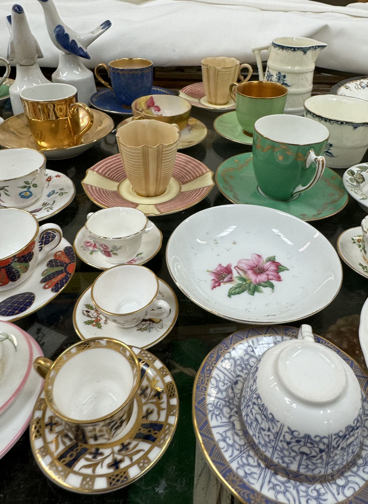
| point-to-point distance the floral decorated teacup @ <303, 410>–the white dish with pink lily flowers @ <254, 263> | 156 millimetres |
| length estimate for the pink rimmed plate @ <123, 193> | 128 millimetres |
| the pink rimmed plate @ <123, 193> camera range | 460 millimetres |
